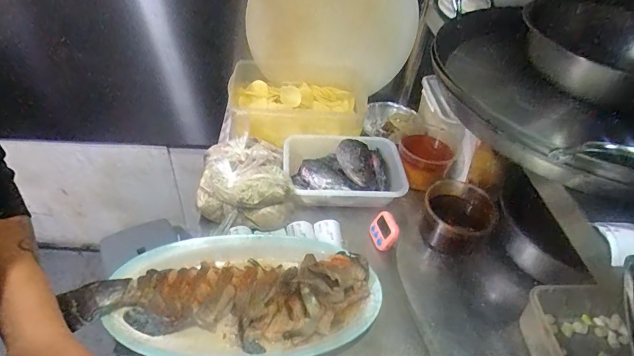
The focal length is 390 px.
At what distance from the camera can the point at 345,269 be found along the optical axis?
0.611 metres

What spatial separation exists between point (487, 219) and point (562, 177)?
295 millimetres

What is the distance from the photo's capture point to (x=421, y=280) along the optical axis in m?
0.704

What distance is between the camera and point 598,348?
619 millimetres

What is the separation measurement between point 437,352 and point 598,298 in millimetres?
272

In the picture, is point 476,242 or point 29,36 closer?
point 476,242

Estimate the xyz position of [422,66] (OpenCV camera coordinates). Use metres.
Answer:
(0.287, -0.304, 1.063)

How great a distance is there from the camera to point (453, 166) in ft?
2.770

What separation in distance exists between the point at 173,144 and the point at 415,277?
0.917 metres

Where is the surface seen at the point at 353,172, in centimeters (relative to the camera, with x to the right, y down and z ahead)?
(7.6, -1.1, 80.5)

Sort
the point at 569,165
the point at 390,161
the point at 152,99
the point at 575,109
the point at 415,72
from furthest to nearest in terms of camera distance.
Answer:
the point at 152,99 → the point at 415,72 → the point at 390,161 → the point at 575,109 → the point at 569,165

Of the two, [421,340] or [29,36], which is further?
[29,36]

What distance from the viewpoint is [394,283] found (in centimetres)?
68.4

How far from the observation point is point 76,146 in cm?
127.9

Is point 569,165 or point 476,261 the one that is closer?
point 569,165

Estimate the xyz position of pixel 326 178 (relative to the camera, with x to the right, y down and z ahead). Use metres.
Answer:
(0.019, 0.001, 0.782)

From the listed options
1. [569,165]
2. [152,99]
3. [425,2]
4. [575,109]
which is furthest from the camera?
[152,99]

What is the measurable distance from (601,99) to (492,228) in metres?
0.282

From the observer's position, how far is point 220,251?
26.37 inches

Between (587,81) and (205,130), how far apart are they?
4.469 ft

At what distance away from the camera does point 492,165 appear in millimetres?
757

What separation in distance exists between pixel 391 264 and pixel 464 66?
0.428 meters

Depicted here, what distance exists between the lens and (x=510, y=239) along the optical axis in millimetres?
698
